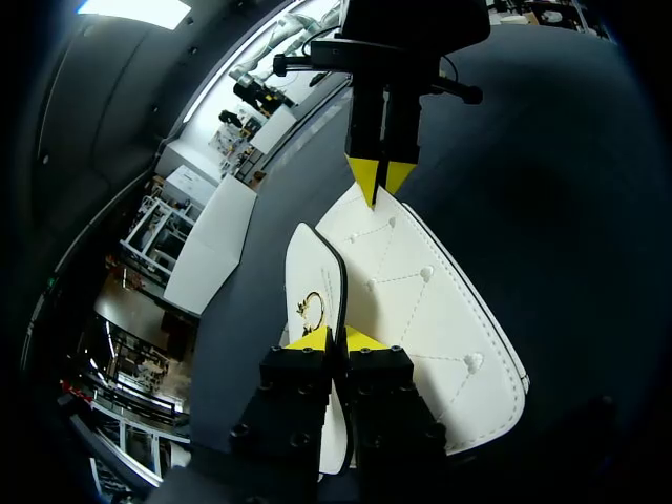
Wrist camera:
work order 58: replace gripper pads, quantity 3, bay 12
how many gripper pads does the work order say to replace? it says to replace 3 gripper pads.
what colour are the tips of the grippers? the gripper tips are yellow.
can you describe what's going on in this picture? two black grippers with yellow tips are working on a white quilted item that lies on a dark surface. the nearer gripper is holding a flap with a gold ornament on it, and the other is at the far end of the item. in the background there's a cluttered indoor space with metal frames, white panels and bright ceiling lights.
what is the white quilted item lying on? it's lying on a dark surface.
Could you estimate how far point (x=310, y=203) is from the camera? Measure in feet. approx. 1.3 ft
